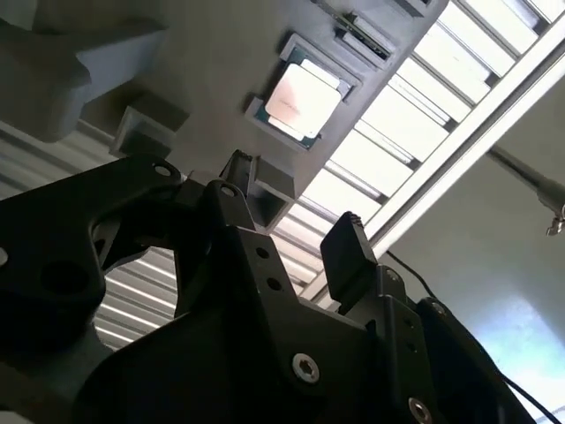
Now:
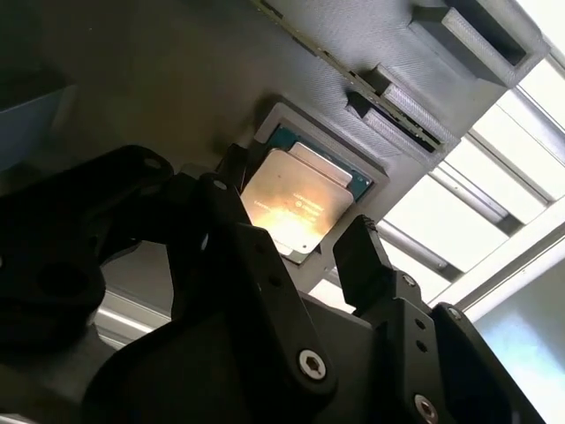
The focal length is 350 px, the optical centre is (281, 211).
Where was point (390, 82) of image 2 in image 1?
[358, 16]
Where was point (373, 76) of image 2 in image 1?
[350, 16]
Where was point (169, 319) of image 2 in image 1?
hidden
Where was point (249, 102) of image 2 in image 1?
[275, 36]
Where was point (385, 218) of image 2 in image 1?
[362, 118]
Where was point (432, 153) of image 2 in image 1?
[385, 60]
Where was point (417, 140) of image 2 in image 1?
[376, 52]
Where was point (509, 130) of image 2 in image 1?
[440, 53]
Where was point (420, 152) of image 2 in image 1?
[378, 60]
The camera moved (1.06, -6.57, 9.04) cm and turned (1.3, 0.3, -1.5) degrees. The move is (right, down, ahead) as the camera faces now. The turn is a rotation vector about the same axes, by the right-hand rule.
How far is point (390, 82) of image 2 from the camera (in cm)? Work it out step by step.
Match in image 1: (358, 16)
Lens distortion: small
Without the rotation = (358, 16) rotated by (-1.3, -0.3, 1.5) degrees = (360, 29)
Parallax in y = 29 - 82 = -53 px
Pixels from centre = 29 - 211 = -182 px
Depth = (focal length * move down - pixels from centre * move ahead) / parallax = (350 * (-6.57) - (-182) * 9.04) / (-53) = (-2299.5 - (-1645.28)) / (-53) = -654.22 / (-53) = 12.3 cm
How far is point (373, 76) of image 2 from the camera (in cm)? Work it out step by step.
Match in image 1: (350, 16)
Lens distortion: small
Without the rotation = (350, 16) rotated by (-1.3, -0.3, 1.5) degrees = (352, 28)
Parallax in y = 28 - 76 = -48 px
Pixels from centre = 28 - 211 = -183 px
Depth = (focal length * move down - pixels from centre * move ahead) / parallax = (350 * (-6.57) - (-183) * 9.04) / (-48) = (-2299.5 - (-1654.32)) / (-48) = -645.18 / (-48) = 13.4 cm
